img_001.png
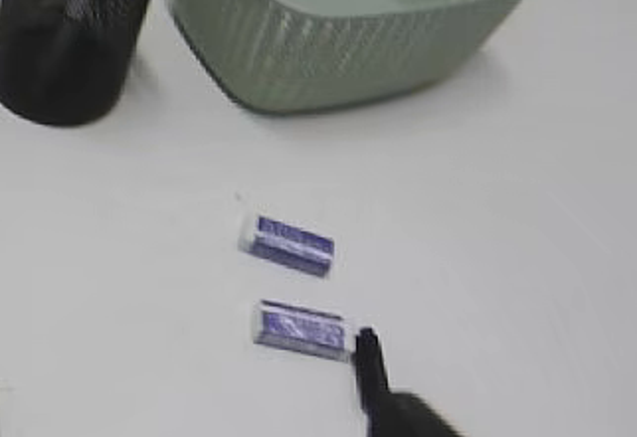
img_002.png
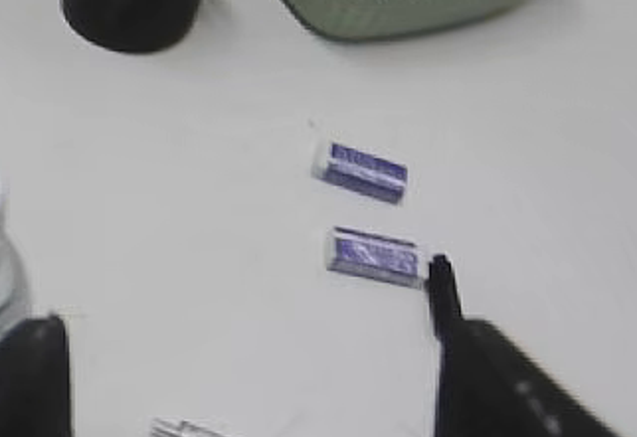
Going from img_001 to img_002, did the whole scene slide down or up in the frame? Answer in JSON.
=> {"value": "up"}
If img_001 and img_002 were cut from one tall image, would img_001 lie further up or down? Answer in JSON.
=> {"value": "up"}
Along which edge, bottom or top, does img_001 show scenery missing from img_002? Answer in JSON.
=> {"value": "top"}
